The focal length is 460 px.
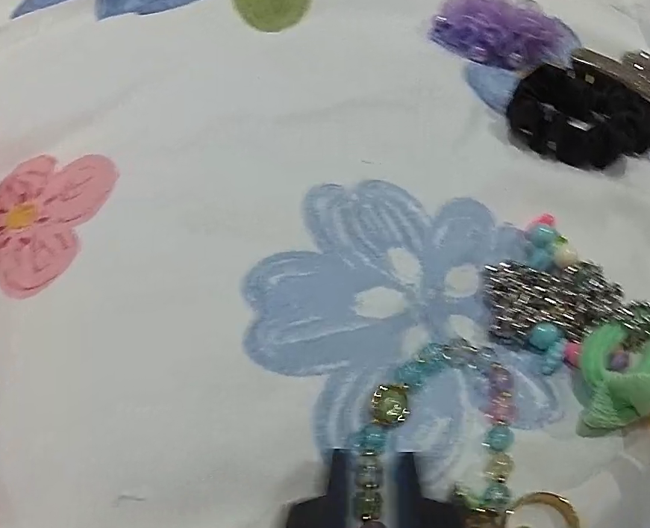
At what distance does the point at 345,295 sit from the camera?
0.481 ft

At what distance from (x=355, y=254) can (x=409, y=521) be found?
0.300 ft

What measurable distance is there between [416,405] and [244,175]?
0.11 m

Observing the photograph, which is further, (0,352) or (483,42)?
(483,42)

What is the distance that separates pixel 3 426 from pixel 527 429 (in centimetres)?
16.6

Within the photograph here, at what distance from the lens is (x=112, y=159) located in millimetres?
183

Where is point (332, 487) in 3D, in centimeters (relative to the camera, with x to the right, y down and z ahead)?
(0.1, 5.1, 9.8)

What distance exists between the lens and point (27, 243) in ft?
0.53

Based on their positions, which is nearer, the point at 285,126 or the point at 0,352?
the point at 0,352

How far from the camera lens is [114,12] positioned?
0.851 ft

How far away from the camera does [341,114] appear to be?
7.89 inches

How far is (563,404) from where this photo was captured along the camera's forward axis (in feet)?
0.41

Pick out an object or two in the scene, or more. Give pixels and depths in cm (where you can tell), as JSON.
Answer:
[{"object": "gold ring", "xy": [548, 526]}, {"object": "floral sheet", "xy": [213, 104], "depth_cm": 20.2}, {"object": "beaded bracelet", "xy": [372, 492]}]

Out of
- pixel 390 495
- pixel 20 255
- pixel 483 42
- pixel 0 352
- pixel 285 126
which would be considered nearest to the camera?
pixel 390 495

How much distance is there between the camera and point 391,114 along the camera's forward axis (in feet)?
0.67

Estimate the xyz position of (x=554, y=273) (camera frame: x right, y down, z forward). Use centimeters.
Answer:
(8.2, 0.1, 15.2)

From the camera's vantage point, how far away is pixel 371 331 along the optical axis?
0.14 metres

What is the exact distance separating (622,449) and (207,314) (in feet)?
0.46
